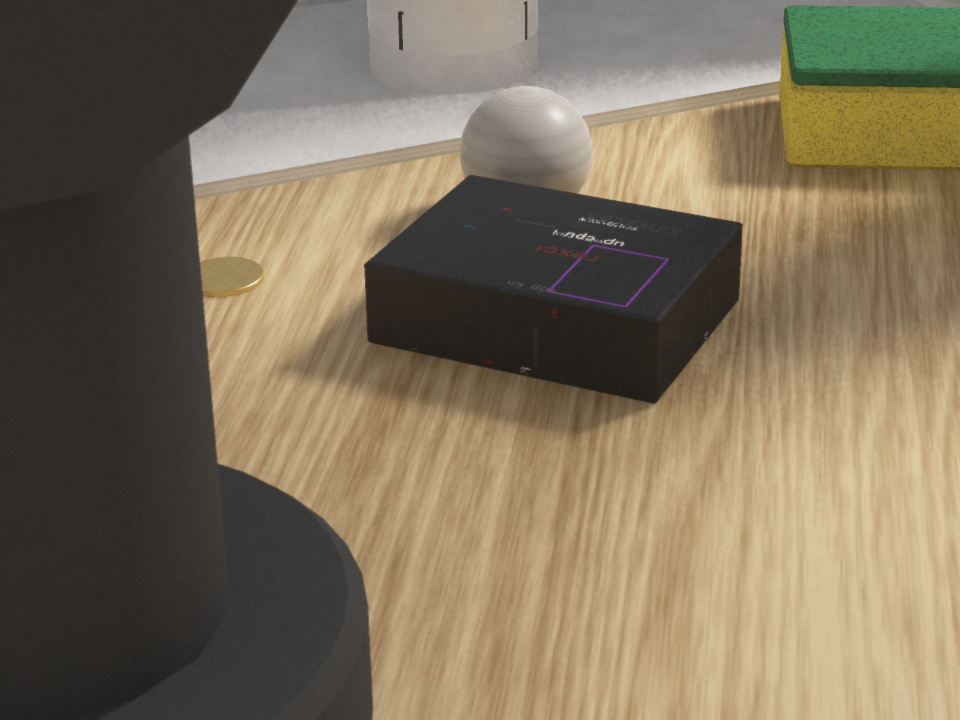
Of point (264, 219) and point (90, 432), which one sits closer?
point (90, 432)

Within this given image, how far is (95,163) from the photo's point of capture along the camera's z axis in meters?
0.332

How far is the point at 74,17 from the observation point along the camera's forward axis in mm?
320

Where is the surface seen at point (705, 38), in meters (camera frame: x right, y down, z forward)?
(0.088, -0.125, 0.810)

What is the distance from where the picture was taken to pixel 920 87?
695 mm

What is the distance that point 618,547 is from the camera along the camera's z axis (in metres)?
0.510

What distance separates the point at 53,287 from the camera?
0.358 metres

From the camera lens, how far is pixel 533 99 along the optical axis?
0.657 metres

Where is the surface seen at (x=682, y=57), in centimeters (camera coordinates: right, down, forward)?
(7.7, -11.5, 79.2)

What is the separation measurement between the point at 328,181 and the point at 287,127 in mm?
39

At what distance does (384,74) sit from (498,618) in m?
0.334

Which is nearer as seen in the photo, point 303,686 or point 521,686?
point 303,686

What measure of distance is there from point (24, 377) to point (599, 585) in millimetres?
178

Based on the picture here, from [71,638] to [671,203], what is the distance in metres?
0.344

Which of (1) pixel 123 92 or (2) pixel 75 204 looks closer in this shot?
(1) pixel 123 92

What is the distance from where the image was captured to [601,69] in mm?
782

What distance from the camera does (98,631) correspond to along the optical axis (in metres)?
0.392
